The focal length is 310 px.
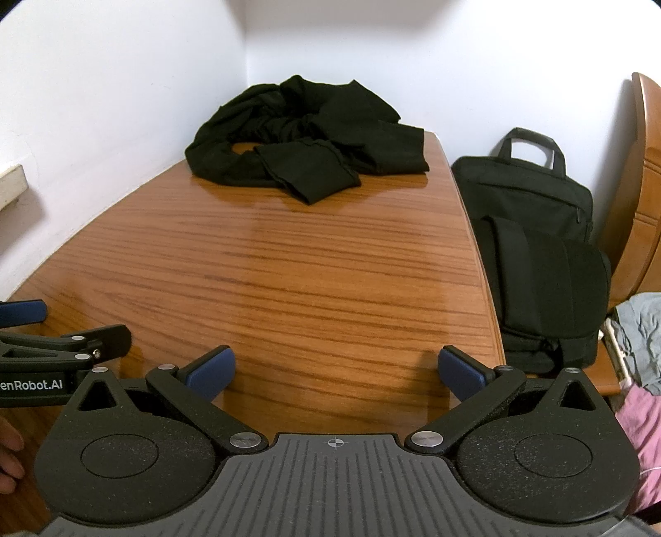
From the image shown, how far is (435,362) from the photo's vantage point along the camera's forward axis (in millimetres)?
144

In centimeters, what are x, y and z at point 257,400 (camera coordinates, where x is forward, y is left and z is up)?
(13.1, 3.7, -5.2)

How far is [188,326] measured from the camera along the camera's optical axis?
0.536 ft

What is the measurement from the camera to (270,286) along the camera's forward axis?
190 millimetres

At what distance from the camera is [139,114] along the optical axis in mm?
328

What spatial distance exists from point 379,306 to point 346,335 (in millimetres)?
28

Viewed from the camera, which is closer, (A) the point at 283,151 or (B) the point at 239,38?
(A) the point at 283,151

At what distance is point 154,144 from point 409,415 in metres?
0.490

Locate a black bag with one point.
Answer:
[537,248]

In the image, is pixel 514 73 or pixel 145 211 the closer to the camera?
pixel 145 211

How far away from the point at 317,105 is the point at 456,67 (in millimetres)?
312

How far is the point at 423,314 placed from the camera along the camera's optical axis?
16.8 centimetres

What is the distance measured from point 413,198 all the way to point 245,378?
0.749 ft

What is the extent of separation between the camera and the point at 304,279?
19.4 cm

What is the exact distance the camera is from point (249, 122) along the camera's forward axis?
0.439 meters

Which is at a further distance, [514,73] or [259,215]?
[514,73]

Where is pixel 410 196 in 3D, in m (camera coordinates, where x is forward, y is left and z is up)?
(0.287, -0.071, 0.088)

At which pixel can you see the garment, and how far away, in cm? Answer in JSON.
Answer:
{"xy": [310, 141], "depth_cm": 32.7}

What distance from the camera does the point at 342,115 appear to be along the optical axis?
0.375m

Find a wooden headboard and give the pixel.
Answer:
[645, 186]
